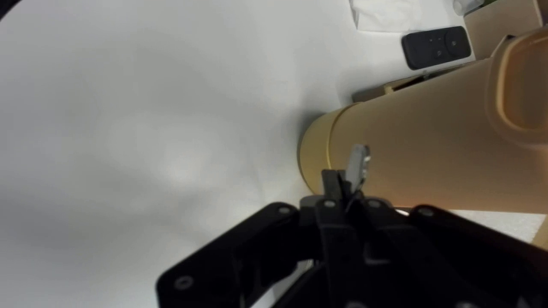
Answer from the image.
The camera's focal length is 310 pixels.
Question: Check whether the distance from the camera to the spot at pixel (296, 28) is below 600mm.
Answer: yes

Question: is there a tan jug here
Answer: yes

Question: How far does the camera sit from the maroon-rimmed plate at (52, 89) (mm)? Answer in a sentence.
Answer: I can't tell, because I don't see any maroon-rimmed plate.

